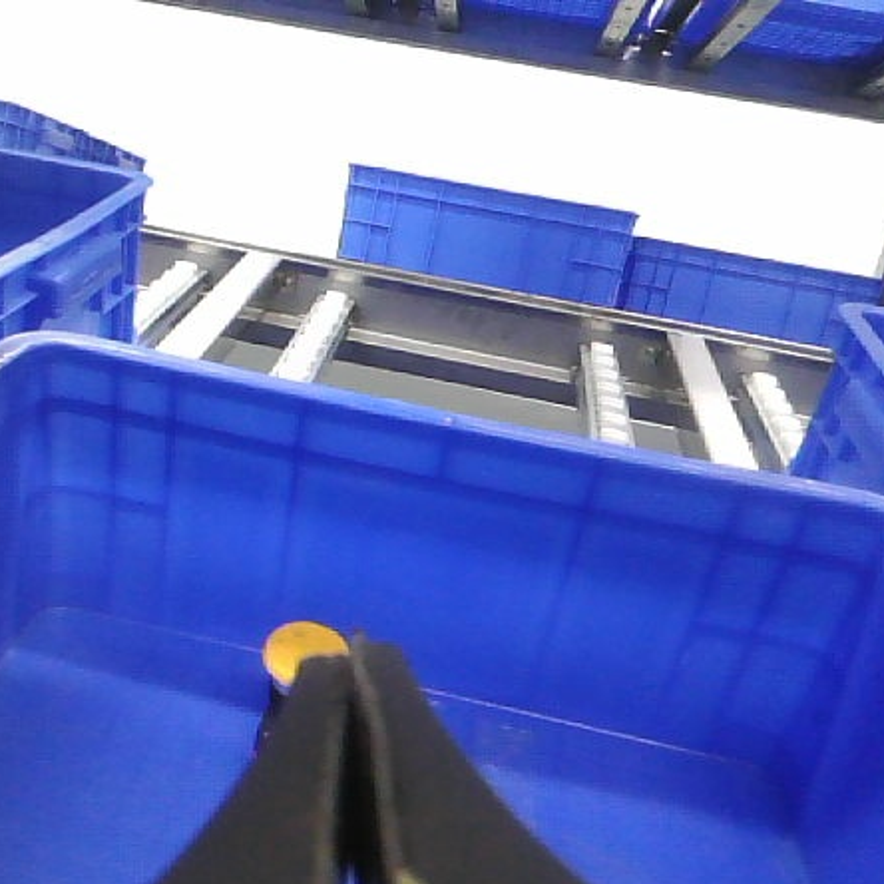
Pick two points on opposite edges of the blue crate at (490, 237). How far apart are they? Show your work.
Actual size ≈ 42.3 cm
Edges: (345, 211), (626, 260)
Size in pixels = √((626 − 345)² + (260 − 211)²) = 285 px
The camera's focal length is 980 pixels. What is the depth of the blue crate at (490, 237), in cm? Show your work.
Distance from the camera = focal length × actual size ÷ size in pixels = 980 × 42.3 ÷ 285 = 145.5 cm
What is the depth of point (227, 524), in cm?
49.5
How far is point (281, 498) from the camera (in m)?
0.48
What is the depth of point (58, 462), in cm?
49.4
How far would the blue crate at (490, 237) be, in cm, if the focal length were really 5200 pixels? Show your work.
Distance from the camera = focal length × actual size ÷ size in pixels = 5200 × 42.3 ÷ 285 = 771.8 cm
